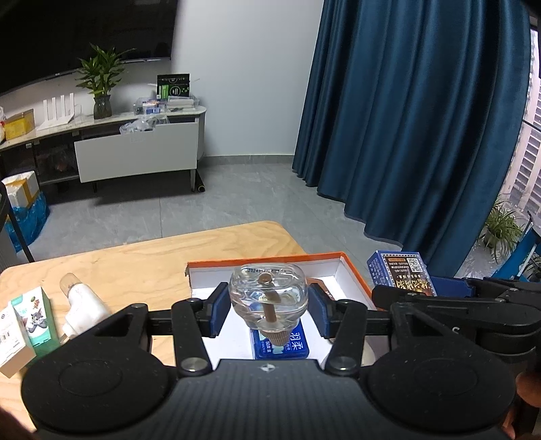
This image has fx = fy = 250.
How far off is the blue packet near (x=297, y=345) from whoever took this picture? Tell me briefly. Roughly 0.247 m.
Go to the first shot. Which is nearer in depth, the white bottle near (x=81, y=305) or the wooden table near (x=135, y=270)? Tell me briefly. The white bottle is closest.
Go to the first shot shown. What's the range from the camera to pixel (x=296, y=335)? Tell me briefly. Looks like 0.257 m.
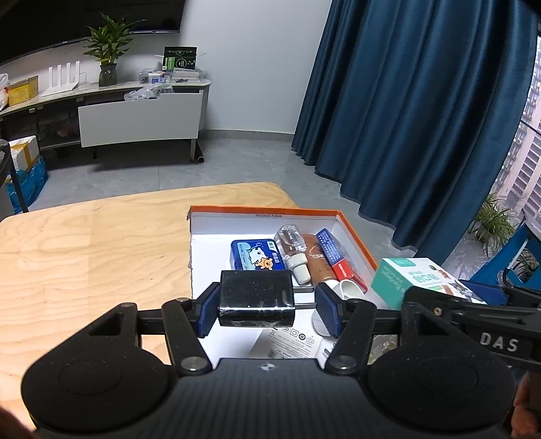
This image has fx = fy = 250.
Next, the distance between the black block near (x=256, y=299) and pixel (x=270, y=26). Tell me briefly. I'd say 1.706 m.
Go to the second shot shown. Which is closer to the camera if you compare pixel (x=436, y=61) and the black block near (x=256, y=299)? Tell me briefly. The nearer one is the black block near (x=256, y=299).
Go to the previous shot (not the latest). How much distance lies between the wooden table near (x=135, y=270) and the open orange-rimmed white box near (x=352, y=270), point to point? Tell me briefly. Best guess: 0.323 m.
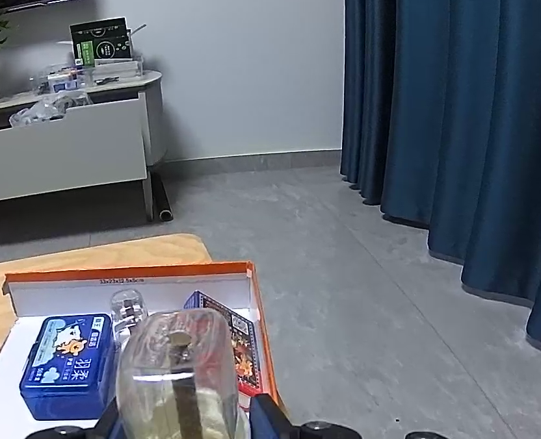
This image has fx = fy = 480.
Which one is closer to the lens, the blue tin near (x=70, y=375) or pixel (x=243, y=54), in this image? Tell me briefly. It's the blue tin near (x=70, y=375).
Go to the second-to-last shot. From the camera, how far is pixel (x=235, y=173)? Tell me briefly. Somewhere near 1.331 m.
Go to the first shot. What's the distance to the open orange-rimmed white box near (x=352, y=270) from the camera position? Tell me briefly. It's 0.346 m away.
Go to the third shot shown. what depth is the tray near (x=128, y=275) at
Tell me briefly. 0.407 m, roughly.
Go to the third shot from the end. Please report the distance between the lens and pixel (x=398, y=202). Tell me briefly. 1.080 m.
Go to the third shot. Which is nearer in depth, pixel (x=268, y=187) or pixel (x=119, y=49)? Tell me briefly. Closer: pixel (x=119, y=49)
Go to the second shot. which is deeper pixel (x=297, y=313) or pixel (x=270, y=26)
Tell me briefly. Pixel (x=270, y=26).
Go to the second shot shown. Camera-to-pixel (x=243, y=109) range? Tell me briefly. Roughly 1.596 m from the viewpoint.
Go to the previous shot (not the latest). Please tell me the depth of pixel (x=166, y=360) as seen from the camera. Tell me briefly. It's about 0.207 m away.
